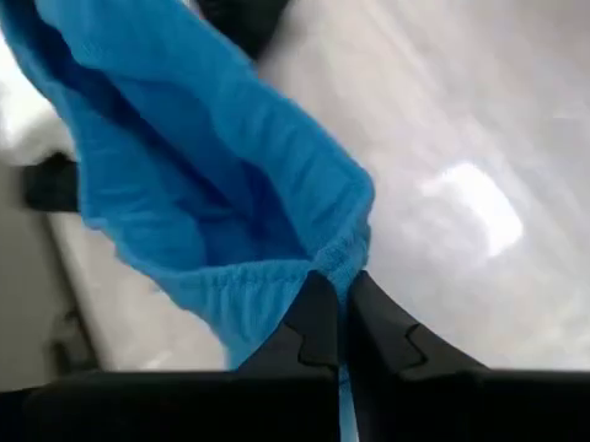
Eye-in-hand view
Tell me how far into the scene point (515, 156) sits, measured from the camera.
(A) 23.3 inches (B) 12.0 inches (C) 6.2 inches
B
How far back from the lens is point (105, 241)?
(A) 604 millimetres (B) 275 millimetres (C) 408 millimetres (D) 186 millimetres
C
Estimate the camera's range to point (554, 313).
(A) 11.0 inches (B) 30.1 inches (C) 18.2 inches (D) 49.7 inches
A
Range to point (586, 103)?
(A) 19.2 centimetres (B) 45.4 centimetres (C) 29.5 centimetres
C
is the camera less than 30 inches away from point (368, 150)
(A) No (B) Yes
B
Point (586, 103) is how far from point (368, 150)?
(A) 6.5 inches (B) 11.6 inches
A
